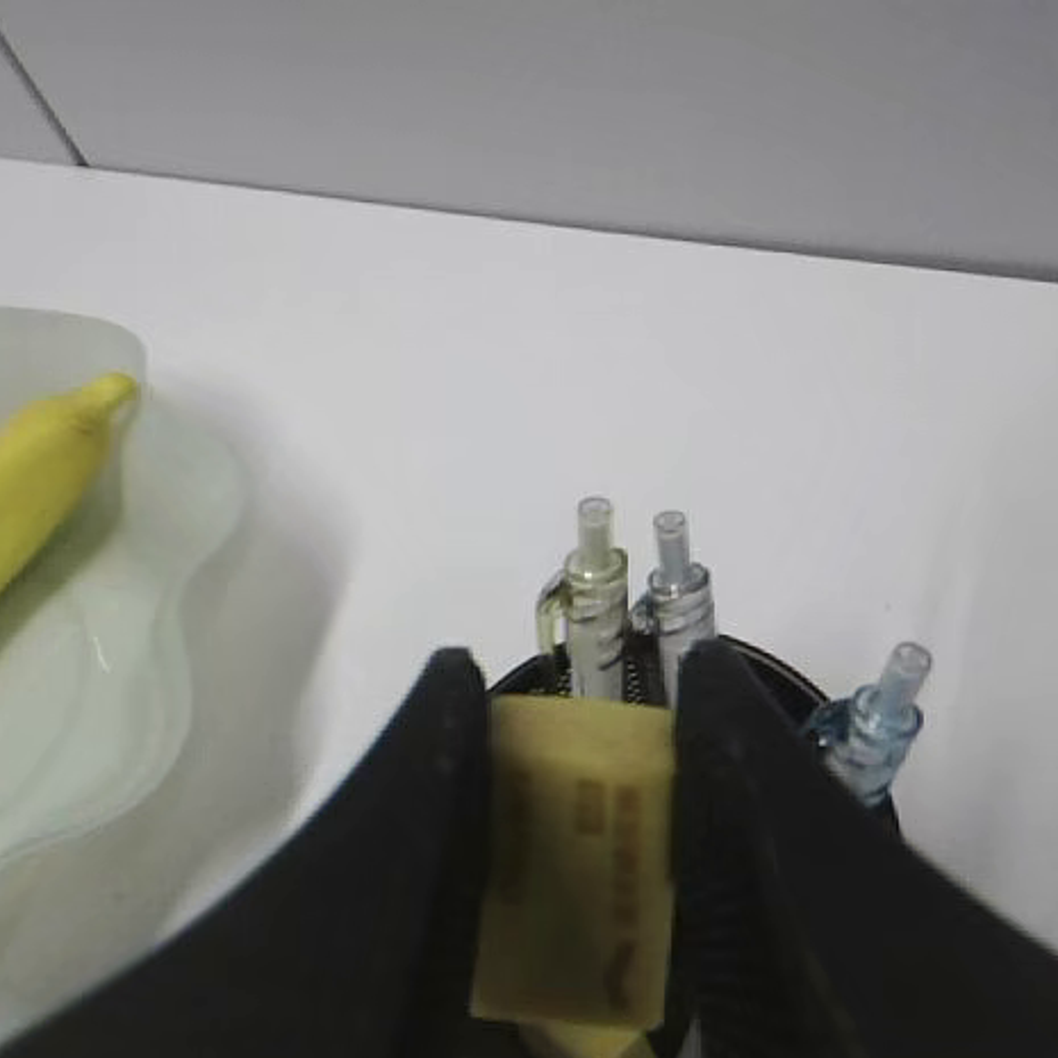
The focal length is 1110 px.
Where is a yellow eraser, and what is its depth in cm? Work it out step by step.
Pixel: (579, 893)
Endpoints: (567, 1021), (589, 698)
Size in the image = √((589 - 567)² + (1021 - 698)²) = 324 px
Physical size ≈ 3.1 cm
Depth = focal length × physical size / size in the image = 1110 × 3.1 / 324 = 10.6 cm
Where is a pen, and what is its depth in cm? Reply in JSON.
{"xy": [583, 592], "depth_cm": 17.8}
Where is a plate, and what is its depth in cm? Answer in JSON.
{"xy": [53, 717], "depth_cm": 28.6}
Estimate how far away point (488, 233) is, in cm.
37.7
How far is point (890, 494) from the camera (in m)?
0.30
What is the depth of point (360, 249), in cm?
37.9
